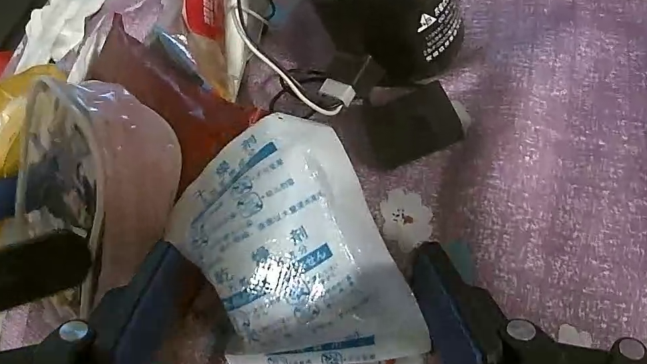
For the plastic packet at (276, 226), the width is 0.05 m.
